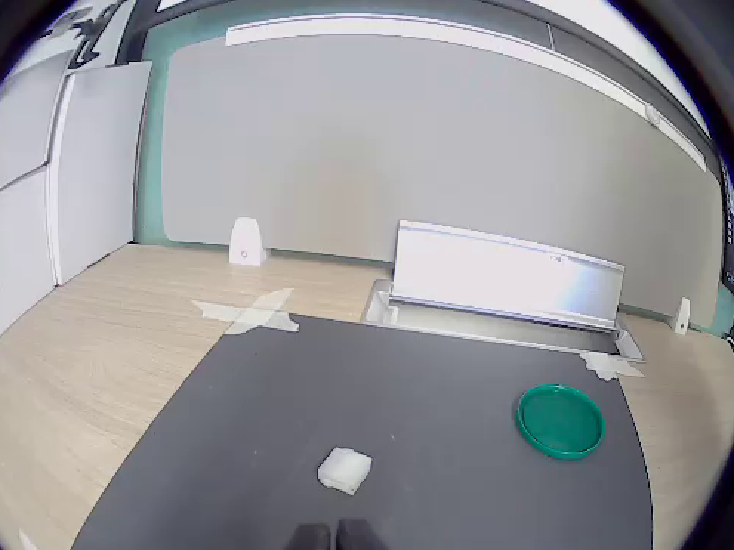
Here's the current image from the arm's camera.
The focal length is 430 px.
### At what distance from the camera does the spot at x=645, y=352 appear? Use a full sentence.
The spot at x=645, y=352 lies at roughly 0.382 m from the camera.

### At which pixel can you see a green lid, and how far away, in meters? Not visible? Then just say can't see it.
x=560, y=420, 0.277 m

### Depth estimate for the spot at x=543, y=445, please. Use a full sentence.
The spot at x=543, y=445 is at a depth of 0.247 m.

